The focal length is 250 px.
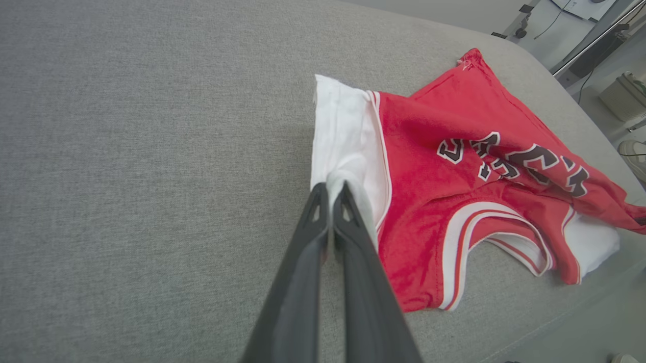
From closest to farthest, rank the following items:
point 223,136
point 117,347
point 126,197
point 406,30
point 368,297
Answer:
point 368,297 → point 117,347 → point 126,197 → point 223,136 → point 406,30

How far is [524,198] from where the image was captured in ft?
0.816

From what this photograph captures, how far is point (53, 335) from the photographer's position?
12.3 cm

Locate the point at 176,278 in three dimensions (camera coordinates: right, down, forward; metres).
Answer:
(-0.088, 0.059, 0.150)

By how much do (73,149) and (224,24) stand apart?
18.6 centimetres

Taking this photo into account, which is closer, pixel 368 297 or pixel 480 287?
pixel 368 297

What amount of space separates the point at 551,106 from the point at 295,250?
53.7 centimetres

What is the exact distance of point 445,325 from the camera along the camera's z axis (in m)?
0.192

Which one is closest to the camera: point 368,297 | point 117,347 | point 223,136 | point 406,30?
point 368,297

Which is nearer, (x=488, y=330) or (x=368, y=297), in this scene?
(x=368, y=297)

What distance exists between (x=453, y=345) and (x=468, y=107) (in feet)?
0.849

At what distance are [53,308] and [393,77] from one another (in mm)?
343

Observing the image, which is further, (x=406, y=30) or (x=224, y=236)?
(x=406, y=30)

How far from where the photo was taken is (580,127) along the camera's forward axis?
1.335ft

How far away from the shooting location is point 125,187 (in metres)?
0.159

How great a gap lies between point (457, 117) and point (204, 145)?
0.214 meters

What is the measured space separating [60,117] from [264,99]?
14.6cm

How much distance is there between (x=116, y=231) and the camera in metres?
0.148

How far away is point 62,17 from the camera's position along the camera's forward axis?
0.671 feet

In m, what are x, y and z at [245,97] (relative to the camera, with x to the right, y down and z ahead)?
(-0.067, -0.074, 0.215)

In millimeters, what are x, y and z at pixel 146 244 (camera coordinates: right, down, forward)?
(-108, 39, 151)

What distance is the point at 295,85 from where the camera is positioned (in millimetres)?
238

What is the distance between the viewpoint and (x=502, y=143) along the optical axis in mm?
221
